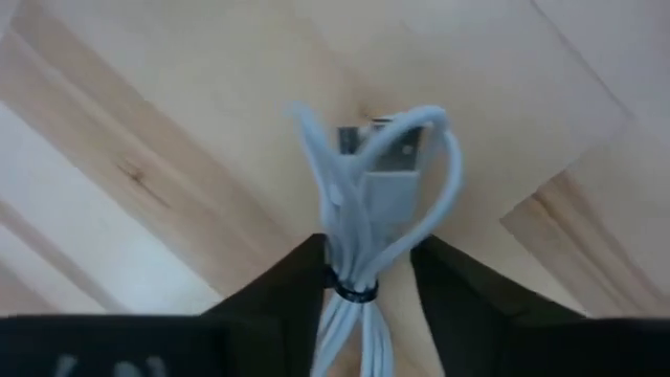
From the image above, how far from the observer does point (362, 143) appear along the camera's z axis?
0.280 feet

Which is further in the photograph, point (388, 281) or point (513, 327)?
point (388, 281)

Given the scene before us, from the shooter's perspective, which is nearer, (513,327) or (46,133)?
(513,327)

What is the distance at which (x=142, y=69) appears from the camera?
0.304 feet

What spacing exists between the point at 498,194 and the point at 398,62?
0.04 meters

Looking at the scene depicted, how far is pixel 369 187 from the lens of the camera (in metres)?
0.09

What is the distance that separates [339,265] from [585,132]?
73 millimetres

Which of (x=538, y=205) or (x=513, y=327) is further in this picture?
(x=538, y=205)

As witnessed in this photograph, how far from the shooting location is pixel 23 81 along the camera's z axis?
0.323ft

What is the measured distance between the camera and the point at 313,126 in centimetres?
8.9

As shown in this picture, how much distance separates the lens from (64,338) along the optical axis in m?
0.03

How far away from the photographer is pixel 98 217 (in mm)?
112

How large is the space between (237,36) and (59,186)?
8.0 centimetres

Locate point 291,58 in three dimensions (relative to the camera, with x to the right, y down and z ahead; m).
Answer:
(-0.012, -0.034, 0.087)

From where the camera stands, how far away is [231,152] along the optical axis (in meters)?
0.10

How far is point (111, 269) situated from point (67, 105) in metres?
0.06

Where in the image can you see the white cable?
(360, 219)

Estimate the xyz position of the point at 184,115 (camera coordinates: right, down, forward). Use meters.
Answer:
(-0.044, -0.021, 0.096)
